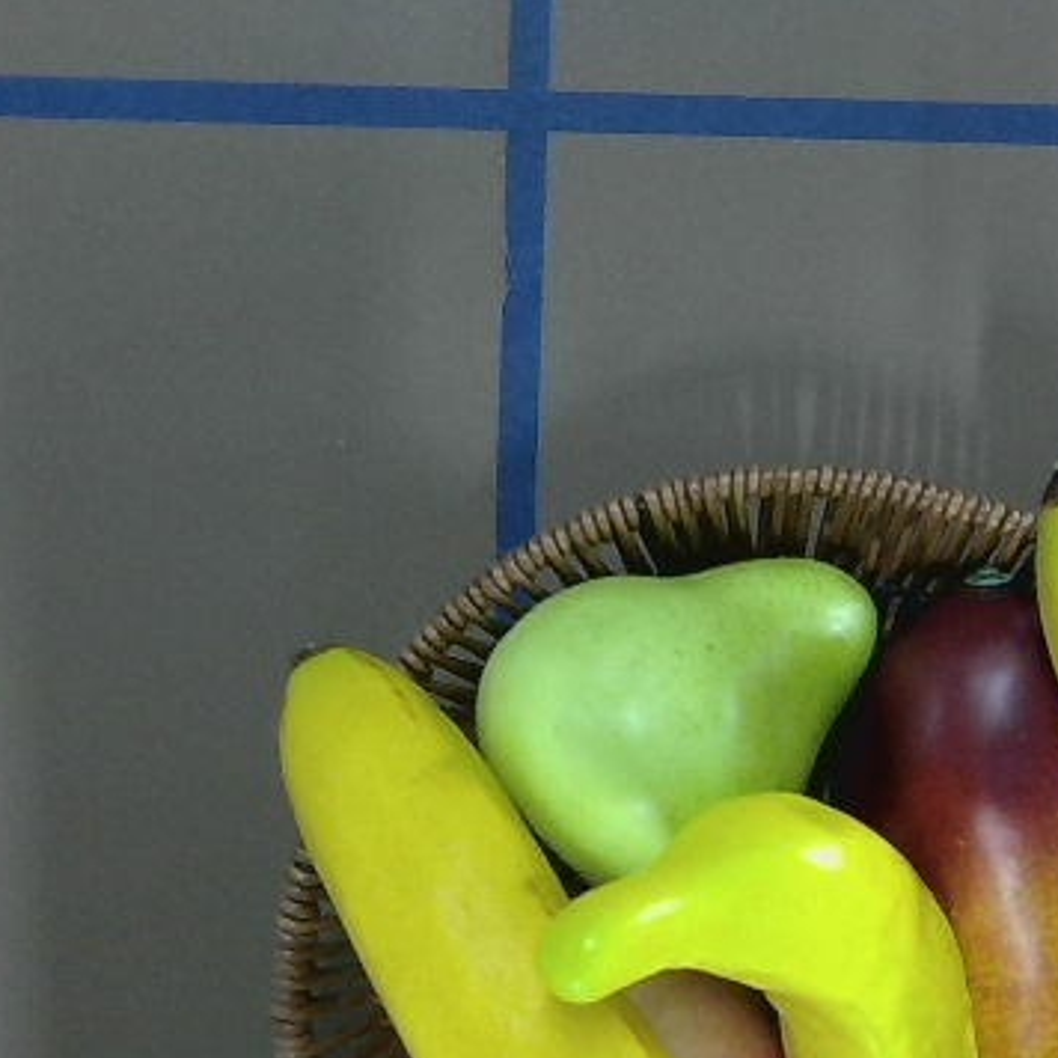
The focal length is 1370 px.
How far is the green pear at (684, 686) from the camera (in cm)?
26.0
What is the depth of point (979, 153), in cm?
33.8
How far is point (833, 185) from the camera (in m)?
0.337
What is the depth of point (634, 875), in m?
0.218
